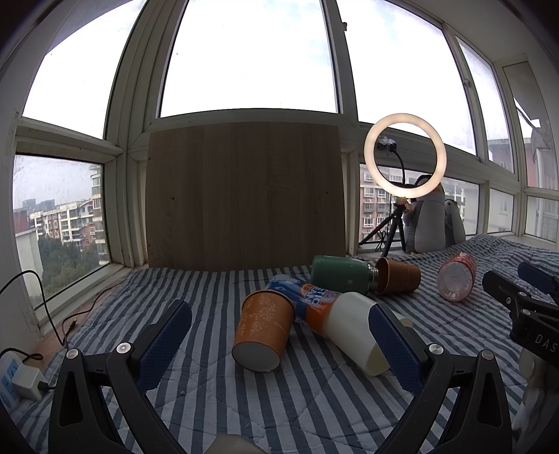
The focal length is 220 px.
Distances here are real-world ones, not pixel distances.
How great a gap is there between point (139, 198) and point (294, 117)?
54.0 centimetres

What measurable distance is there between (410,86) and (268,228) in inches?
34.58

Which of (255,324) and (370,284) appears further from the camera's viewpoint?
(370,284)

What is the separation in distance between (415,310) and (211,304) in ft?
1.21

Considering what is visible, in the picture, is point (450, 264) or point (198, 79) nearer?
point (450, 264)

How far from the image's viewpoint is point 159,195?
514 mm

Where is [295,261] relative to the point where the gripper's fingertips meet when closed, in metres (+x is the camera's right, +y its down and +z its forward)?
(0.040, 0.026, 0.443)

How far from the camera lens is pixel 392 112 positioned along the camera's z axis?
648 mm

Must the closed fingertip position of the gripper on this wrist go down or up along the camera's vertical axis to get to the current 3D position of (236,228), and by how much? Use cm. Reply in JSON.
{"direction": "up", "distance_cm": 6.1}

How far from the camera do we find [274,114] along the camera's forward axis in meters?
0.56

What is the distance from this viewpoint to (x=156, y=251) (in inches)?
20.61

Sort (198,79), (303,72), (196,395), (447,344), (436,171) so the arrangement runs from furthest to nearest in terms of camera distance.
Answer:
(303,72), (198,79), (436,171), (447,344), (196,395)

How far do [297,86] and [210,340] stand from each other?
732 mm

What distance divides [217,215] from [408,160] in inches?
26.10

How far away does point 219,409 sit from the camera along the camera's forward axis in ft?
0.50

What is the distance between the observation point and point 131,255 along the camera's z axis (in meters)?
0.57

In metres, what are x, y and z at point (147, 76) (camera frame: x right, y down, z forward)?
(-0.447, -0.546, 0.461)

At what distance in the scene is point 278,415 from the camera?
150mm

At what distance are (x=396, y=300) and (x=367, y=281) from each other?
0.239ft

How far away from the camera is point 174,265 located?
1.745 ft

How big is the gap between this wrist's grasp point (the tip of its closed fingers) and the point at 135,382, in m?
0.10

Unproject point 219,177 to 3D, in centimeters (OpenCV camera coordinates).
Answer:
(-16.1, -15.9, 53.2)

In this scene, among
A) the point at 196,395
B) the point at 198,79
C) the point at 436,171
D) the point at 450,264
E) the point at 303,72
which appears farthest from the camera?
the point at 303,72

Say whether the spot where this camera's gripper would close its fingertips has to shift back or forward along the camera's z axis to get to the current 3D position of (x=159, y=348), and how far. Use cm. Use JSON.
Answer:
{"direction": "back", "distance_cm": 5.8}

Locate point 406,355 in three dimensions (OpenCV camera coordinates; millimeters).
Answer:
(51, 47, 67)

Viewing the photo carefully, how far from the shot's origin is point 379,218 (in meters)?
0.72

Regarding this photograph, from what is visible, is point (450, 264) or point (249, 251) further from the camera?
point (249, 251)
